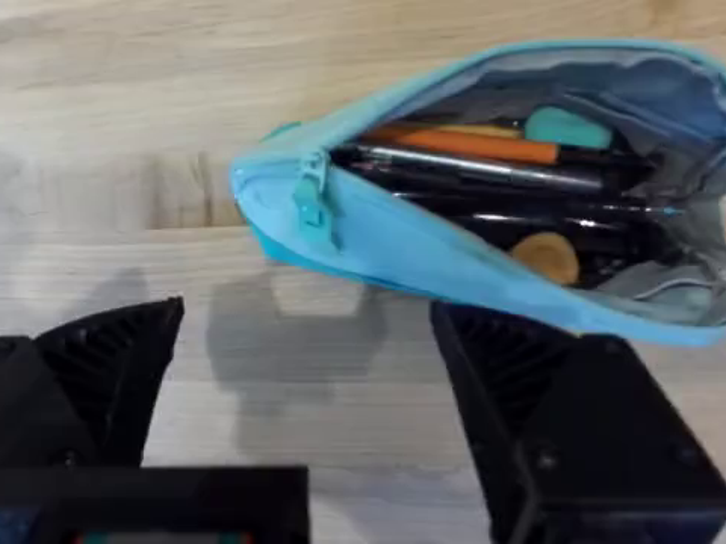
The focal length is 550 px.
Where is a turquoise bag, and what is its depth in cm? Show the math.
Location: (333, 225)
Edge pixels: (231, 174), (724, 195)
Span in the image = sqrt((724 - 231)**2 + (195 - 174)**2) = 493 px
Real span ~ 22.0 cm
Depth = focal length * real span / span in the image = 550 * 22.0 / 493 = 24.5 cm
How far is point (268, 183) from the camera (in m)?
0.25
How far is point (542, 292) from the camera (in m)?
0.22
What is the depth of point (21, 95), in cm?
35.0
